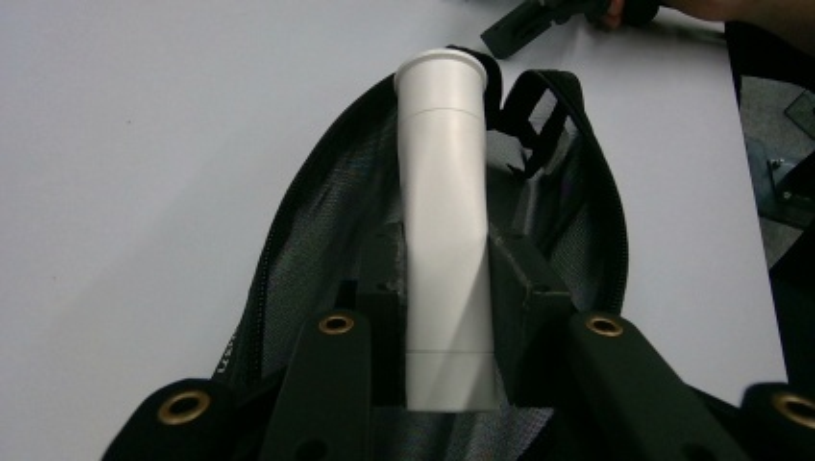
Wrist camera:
1. Determine the physical width of the white tube. (in millimeters)
20 mm.
2. Need depth of the white tube from the camera. (in millimeters)
123 mm.
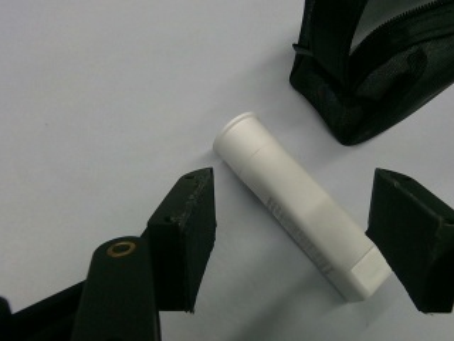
3. Need depth of the white tube from the camera. (in millimeters)
122 mm.
